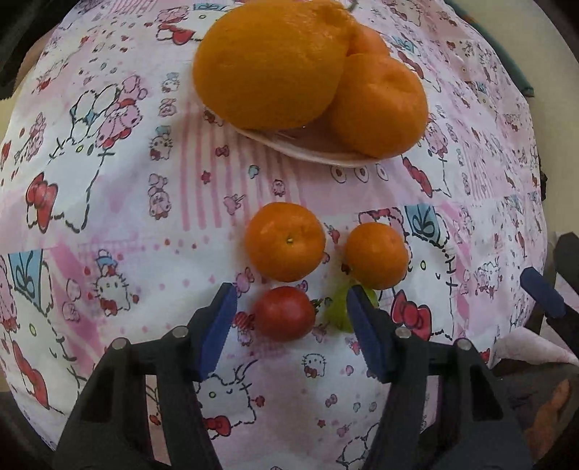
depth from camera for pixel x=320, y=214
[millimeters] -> 155 mm
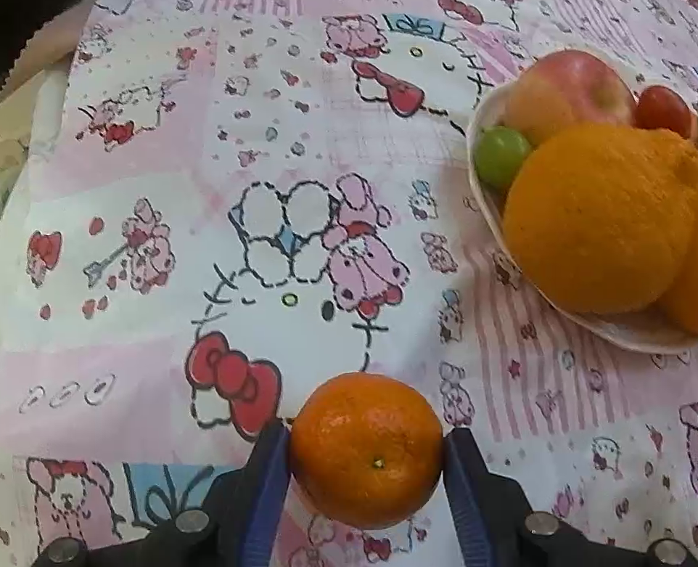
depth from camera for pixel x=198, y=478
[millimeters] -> 158 mm
